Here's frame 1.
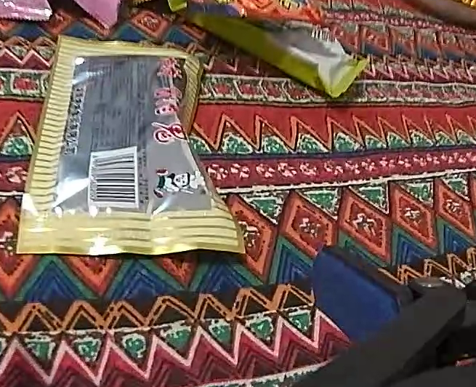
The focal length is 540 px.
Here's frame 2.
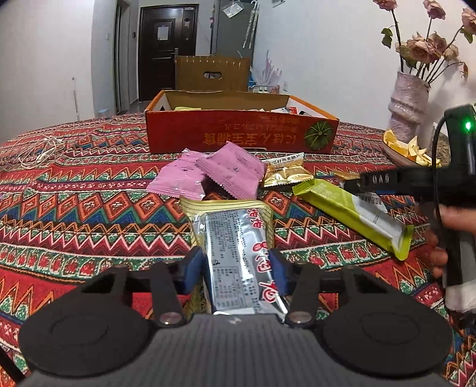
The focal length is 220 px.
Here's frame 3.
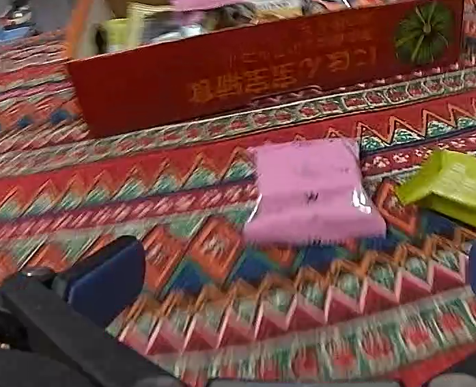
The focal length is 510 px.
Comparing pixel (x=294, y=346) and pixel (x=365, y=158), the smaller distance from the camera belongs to pixel (x=294, y=346).
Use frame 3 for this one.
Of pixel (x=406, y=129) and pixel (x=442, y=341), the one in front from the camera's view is pixel (x=442, y=341).
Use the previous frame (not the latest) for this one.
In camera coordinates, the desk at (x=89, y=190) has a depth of 23.1 cm.
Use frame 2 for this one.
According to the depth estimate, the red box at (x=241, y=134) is 33.3 cm from the camera.
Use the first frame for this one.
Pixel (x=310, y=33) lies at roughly 39.2 cm from the camera.
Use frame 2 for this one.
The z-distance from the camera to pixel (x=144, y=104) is 374.5 cm.
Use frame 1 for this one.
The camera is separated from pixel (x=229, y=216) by 23.7 cm.
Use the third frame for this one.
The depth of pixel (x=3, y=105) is 46.1 cm.
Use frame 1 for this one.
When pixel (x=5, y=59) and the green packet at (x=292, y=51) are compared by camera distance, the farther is the green packet at (x=292, y=51).
